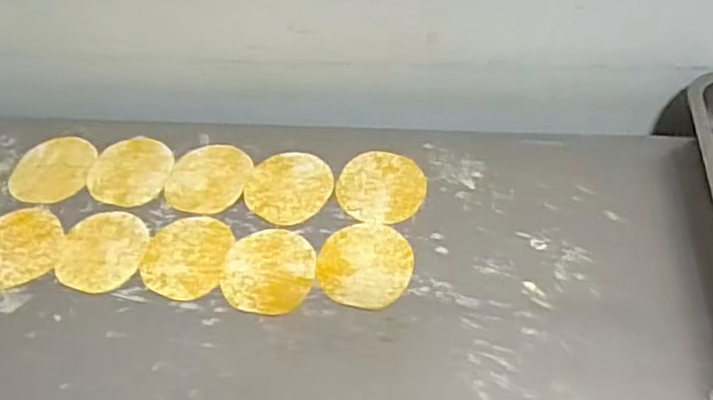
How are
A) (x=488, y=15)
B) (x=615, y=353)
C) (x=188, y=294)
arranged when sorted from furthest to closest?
(x=488, y=15) → (x=188, y=294) → (x=615, y=353)

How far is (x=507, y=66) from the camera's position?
2.157ft

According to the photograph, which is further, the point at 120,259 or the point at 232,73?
the point at 232,73

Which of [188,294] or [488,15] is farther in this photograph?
[488,15]

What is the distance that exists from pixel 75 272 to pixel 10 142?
0.195 metres

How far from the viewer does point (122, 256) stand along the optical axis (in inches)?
23.74

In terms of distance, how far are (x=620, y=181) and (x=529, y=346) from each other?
20.3cm

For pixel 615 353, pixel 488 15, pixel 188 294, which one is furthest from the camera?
pixel 488 15

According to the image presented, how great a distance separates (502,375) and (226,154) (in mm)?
338

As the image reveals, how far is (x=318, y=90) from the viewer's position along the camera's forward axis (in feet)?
2.259

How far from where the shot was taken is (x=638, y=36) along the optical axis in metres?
0.617

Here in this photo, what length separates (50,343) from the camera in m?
0.553

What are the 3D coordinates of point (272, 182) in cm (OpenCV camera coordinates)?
(-8.1, -1.7, 64.7)

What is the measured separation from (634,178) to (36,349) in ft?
1.795

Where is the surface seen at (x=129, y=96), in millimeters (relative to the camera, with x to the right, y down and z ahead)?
(-237, -108, 702)

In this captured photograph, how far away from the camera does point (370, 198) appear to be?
0.628 m

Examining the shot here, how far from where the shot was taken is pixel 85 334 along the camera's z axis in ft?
1.828

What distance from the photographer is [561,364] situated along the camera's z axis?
0.518m

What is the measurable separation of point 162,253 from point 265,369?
15.2 cm

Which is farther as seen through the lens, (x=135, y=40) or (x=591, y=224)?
(x=135, y=40)

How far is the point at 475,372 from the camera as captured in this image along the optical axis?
51.4 cm

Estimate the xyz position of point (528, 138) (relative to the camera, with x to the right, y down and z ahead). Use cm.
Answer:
(17.3, -6.2, 67.8)

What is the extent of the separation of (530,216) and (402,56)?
0.651 ft
